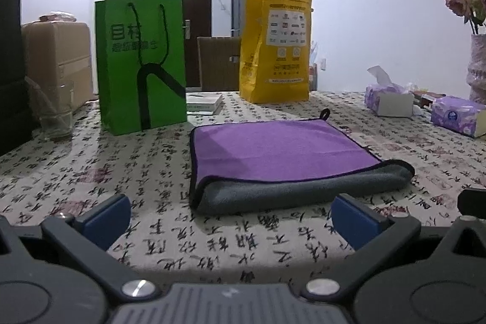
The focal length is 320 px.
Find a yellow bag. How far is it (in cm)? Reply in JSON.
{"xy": [276, 31], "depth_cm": 77.3}
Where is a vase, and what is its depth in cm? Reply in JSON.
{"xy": [485, 76], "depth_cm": 61.8}
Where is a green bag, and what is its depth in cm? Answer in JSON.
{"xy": [139, 31], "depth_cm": 56.2}
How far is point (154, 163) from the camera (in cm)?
45.4
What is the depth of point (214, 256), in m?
0.259
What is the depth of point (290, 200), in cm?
33.8
